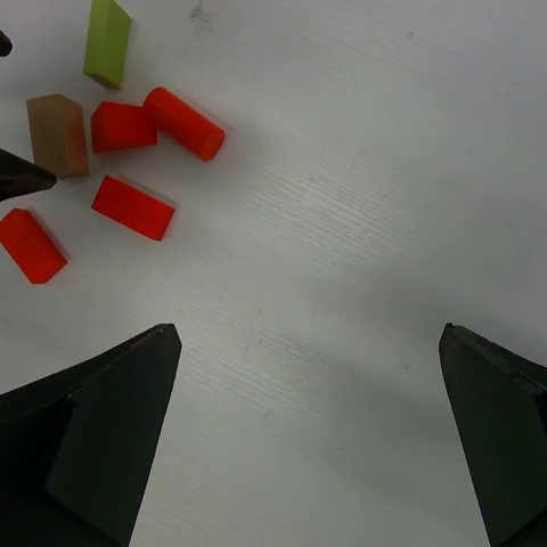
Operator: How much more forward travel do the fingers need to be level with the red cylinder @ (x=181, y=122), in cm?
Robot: The red cylinder @ (x=181, y=122): 17.4 cm.
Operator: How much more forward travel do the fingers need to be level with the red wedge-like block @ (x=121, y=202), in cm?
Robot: The red wedge-like block @ (x=121, y=202): 14.7 cm.
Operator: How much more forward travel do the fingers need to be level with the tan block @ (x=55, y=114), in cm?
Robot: The tan block @ (x=55, y=114): 18.4 cm.
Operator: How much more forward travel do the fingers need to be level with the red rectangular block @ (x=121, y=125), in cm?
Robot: The red rectangular block @ (x=121, y=125): 18.3 cm.
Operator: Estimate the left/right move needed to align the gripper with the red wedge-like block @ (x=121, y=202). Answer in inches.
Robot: Should be 4.9 in left.
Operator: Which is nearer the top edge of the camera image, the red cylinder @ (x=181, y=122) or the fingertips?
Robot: The red cylinder @ (x=181, y=122) is closer to the top edge than the fingertips.
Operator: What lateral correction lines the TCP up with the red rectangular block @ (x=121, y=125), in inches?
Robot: 4.9 in left or so.
